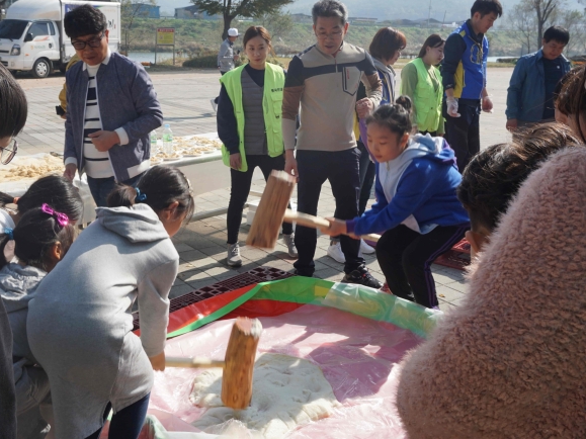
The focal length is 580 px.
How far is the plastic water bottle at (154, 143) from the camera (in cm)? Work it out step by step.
Opposite edges: (153, 130), (153, 156)
True size ≈ 25.0 cm
Size in the image = 156 - 130 = 26 px
Distance from the camera = focal length · true size / size in the image = 580 · 25.0 / 26 = 557.7 cm
